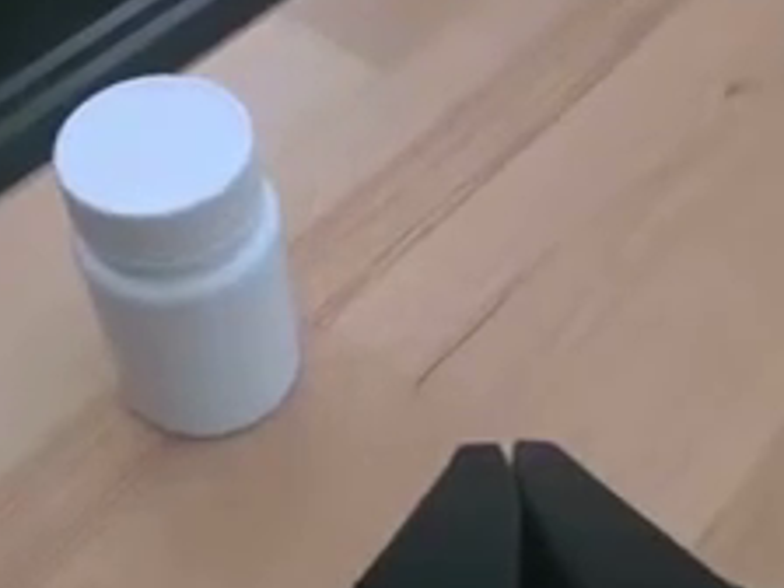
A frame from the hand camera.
1. Check whether the width of the bottle at (169,194) is under 1cm.
No
2. From the camera, how far is the bottle at (169,194)?
Approx. 18.9cm
